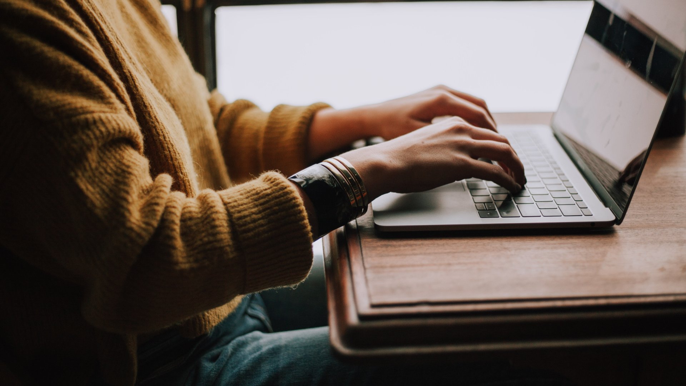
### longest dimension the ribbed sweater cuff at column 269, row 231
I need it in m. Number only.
0.088

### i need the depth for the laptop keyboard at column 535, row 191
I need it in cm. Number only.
55.9

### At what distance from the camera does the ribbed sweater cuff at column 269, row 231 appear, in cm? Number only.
46.2

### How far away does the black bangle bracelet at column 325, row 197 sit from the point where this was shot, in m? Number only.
0.493

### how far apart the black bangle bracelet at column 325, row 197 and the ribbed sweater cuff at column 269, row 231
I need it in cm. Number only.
6.0

